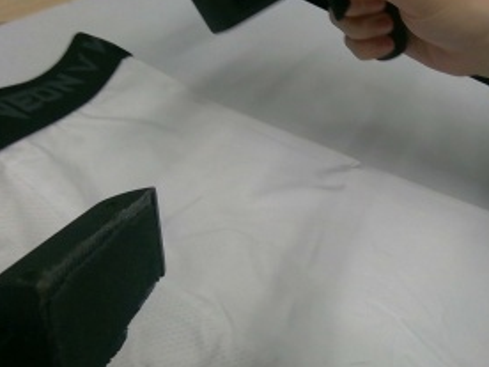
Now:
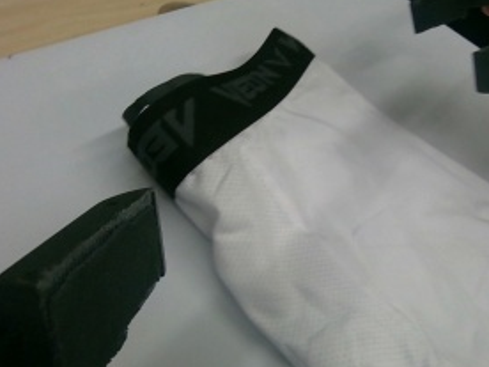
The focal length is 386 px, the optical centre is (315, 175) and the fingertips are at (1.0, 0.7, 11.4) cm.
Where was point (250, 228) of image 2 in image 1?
[11, 246]
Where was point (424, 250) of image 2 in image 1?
[249, 230]
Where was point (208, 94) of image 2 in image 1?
out of view
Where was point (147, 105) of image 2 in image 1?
out of view
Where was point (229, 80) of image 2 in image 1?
[3, 95]
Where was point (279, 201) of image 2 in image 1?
[61, 210]
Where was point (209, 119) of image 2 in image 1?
out of view
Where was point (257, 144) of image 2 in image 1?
[34, 156]
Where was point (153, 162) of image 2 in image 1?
out of view
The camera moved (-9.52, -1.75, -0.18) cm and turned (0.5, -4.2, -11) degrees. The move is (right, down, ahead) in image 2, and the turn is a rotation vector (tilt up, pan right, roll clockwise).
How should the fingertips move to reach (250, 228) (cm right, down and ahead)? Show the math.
In image 1: (11, 246)
Lens distortion: small
Corrected for the turn = (11, 246) rotated by (-0.5, 4.2, 11) degrees = (46, 192)
Disparity in x = 46 - 250 = -204 px
Pixels from centre = 46 - 315 = -269 px
Depth = (focal length · move right - pixels from centre · move ahead) / disparity = (386 · (-9.52) - (-269) · (-0.18)) / (-204) = (-3674.72 - 48.42) / (-204) = -3723.14 / (-204) = 18.3 cm
Right of the camera = (x - centre x) · depth / focal length = (250 - 315) · 18.3 / 386 = -3.1 cm
Down from the camera = (y - centre y) · depth / focal length = (228 - 175) · 18.3 / 386 = 2.5 cm
From the fingertips = (right, down, depth) - fingertips = (-3.1, 2.5, 18.3) - (1.0, 0.7, 11.4) = (-4.1, 1.8, 6.9) cm
Is that point where the fingertips would close? no
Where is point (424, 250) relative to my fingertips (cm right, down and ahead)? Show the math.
In image 1: (249, 230)
Lens distortion: small
Corrected for the turn = (249, 230) rotated by (-0.5, 4.2, 11) degrees = (268, 222)
Disparity in x = 268 - 424 = -156 px
Pixels from centre = 268 - 315 = -47 px
Depth = (focal length · move right - pixels from centre · move ahead) / disparity = (386 · (-9.52) - (-47) · (-0.18)) / (-156) = (-3674.72 - 8.46) / (-156) = -3683.18 / (-156) = 23.6 cm
Right of the camera = (x - centre x) · depth / focal length = (424 - 315) · 23.6 / 386 = 6.7 cm
Down from the camera = (y - centre y) · depth / focal length = (250 - 175) · 23.6 / 386 = 4.6 cm
From the fingertips = (right, down, depth) - fingertips = (6.7, 4.6, 23.6) - (1.0, 0.7, 11.4) = (5.7, 3.9, 12.2) cm
Is that point where the fingertips would close? no
